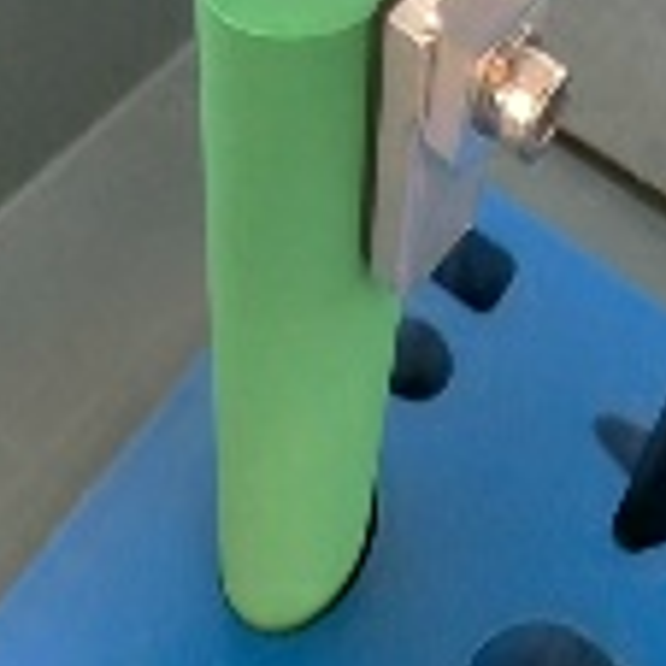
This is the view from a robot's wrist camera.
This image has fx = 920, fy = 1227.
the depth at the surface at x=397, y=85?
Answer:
Roughly 113 mm from the viewpoint.
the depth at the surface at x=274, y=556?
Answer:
Roughly 185 mm from the viewpoint.
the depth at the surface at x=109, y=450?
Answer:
Roughly 283 mm from the viewpoint.
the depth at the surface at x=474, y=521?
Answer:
Roughly 225 mm from the viewpoint.
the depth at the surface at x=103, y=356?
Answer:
Roughly 301 mm from the viewpoint.
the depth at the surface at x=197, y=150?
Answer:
Roughly 355 mm from the viewpoint.
